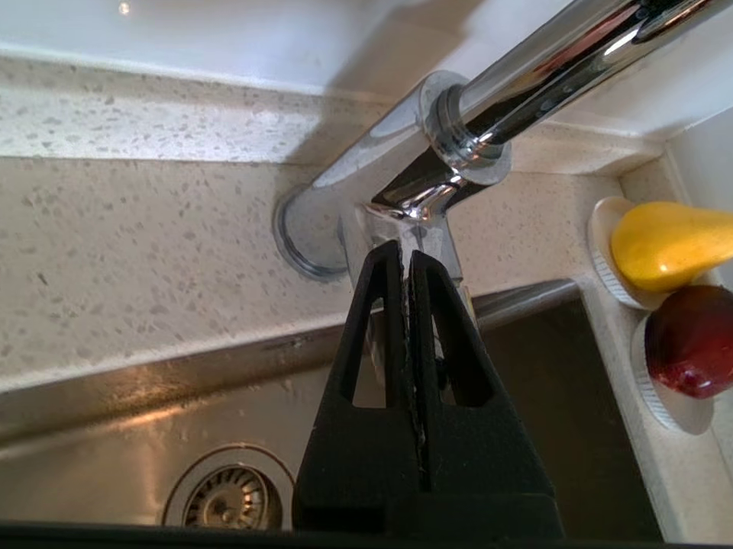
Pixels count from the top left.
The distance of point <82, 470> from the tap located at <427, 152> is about 34 cm.
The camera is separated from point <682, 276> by 41 cm.
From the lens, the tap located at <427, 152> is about 19 cm away.
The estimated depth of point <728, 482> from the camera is 45 cm.
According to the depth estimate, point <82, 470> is 35 cm from the camera.
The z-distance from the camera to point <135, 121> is 21 cm.
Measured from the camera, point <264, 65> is 21 cm away.
